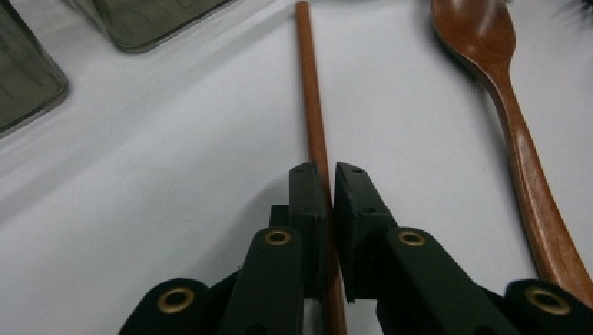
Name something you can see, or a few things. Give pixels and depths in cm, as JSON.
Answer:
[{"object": "brown chopstick", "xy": [310, 89], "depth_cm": 13.6}, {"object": "wooden spoon", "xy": [494, 55], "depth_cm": 14.5}]

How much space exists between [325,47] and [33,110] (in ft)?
0.414

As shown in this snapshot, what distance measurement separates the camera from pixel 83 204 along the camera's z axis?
108mm

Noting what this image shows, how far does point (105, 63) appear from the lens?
137 millimetres

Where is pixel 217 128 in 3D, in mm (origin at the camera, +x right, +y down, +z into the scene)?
(-32, -16, 127)

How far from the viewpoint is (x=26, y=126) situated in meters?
0.120

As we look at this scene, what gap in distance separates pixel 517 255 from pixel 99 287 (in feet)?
0.475

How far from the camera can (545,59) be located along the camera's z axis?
0.165 metres

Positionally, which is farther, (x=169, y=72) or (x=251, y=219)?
(x=169, y=72)

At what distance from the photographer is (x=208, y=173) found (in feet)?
0.386

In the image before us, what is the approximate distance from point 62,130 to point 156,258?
0.215 feet

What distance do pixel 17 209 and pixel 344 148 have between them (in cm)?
11.9

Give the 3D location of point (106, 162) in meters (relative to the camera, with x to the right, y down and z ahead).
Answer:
(-0.071, -0.002, 0.116)

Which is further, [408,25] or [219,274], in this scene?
[408,25]

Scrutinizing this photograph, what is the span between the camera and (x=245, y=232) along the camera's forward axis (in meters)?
0.109

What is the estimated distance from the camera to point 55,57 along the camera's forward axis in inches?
5.34

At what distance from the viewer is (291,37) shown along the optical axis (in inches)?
6.09

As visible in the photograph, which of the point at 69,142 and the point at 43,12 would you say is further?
the point at 43,12
